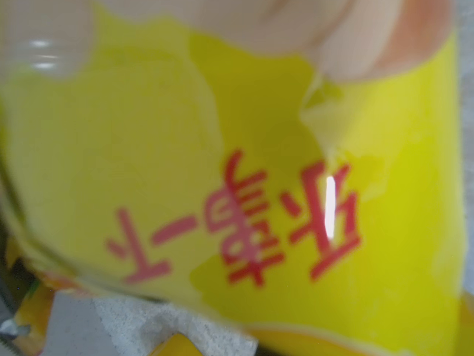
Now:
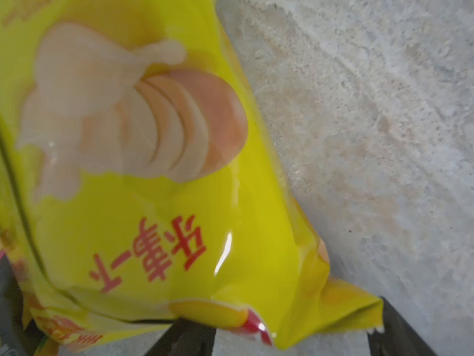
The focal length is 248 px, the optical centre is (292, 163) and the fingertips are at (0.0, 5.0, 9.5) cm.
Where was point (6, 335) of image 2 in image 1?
out of view
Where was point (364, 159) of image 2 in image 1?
out of view
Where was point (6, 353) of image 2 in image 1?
out of view
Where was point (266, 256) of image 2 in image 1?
[432, 262]
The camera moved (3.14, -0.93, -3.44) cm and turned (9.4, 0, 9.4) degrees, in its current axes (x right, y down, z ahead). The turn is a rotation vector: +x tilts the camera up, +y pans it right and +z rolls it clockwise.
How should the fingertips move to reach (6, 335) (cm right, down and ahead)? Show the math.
Same point in image 1: out of view, so can't triangulate
Depth ≈ 10.0 cm
Right of the camera ≈ -11.5 cm
Down from the camera ≈ 6.5 cm
Offset = (right, down, depth) − fingertips = (-11.5, 6.5, 10.0) − (0.0, 5.0, 9.5) = (-11.5, 1.5, 0.5) cm
Between the fingers? no
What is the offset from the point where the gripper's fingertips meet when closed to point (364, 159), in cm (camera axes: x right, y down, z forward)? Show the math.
Same point in image 1: out of view, so can't triangulate
Depth ≈ 10.5 cm
Right of the camera = (x − centre x) × depth ÷ focal length = (364 − 292) × 10.5 ÷ 248 = 3.0 cm
Down from the camera = (y − centre y) × depth ÷ focal length = (159 − 163) × 10.5 ÷ 248 = -0.2 cm
Offset = (right, down, depth) − fingertips = (3.0, -0.2, 10.5) − (0.0, 5.0, 9.5) = (3.0, -5.2, 1.0) cm
Between the fingers? no
